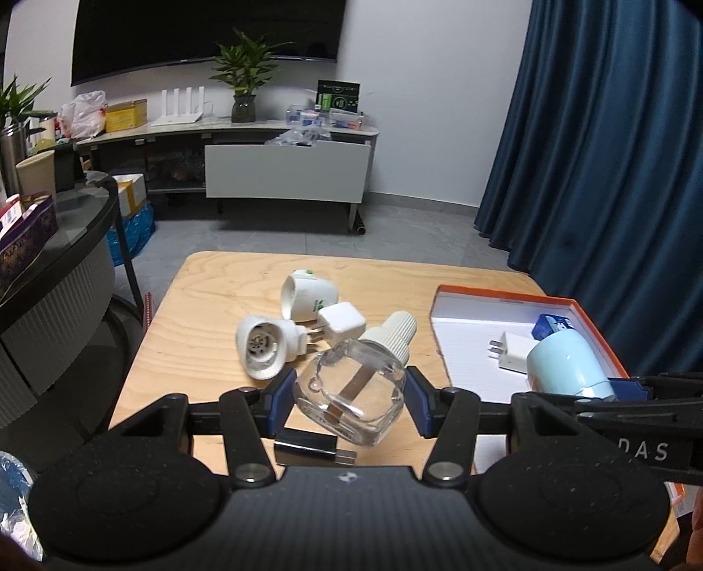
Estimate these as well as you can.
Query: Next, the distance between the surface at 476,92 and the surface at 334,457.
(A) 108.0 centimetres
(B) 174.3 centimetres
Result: B
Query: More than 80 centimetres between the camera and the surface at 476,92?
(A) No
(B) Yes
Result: B
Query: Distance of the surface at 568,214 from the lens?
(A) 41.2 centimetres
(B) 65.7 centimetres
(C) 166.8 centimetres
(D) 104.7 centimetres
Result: D
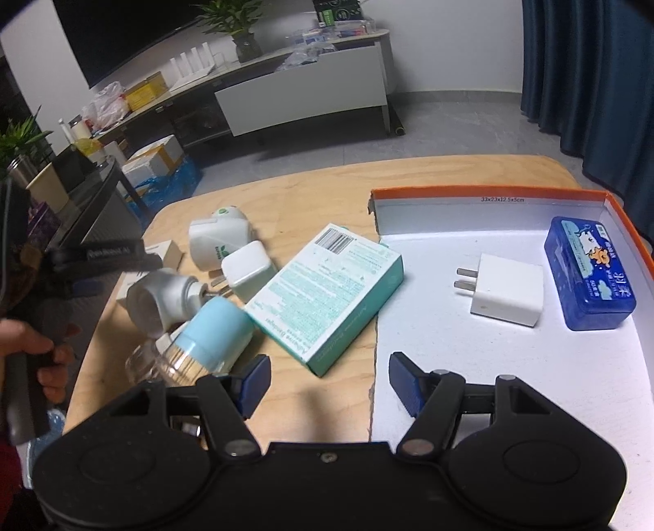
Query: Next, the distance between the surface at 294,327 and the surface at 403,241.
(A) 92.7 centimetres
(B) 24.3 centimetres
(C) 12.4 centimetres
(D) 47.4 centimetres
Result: C
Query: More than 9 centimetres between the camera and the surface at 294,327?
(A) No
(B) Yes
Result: B
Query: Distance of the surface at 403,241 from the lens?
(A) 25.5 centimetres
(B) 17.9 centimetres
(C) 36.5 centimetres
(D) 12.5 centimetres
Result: A
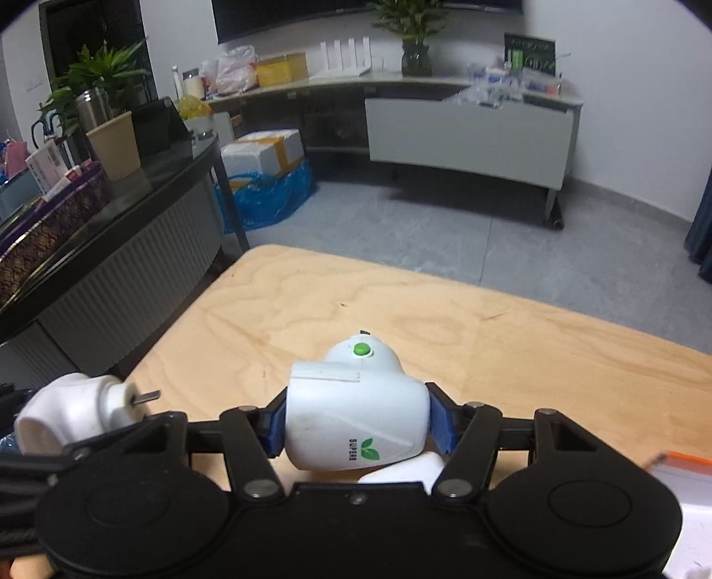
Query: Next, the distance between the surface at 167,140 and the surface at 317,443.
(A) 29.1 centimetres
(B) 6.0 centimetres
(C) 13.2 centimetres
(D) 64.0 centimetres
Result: D
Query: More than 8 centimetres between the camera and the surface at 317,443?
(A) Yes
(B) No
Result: A
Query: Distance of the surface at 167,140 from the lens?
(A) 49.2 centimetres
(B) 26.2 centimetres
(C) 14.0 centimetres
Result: A
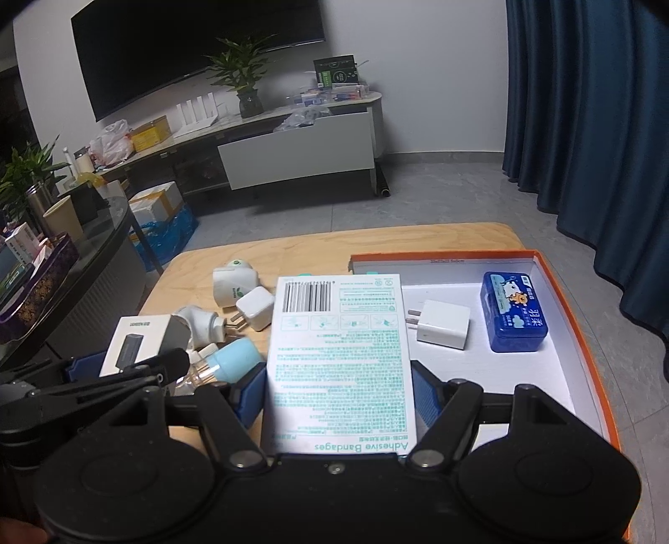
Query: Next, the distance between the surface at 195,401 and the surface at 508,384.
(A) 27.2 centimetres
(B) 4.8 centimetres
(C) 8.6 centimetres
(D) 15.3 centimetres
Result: A
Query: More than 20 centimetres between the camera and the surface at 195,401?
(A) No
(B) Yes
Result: A
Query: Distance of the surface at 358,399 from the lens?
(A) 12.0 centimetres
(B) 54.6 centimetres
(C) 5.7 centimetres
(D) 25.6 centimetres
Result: A
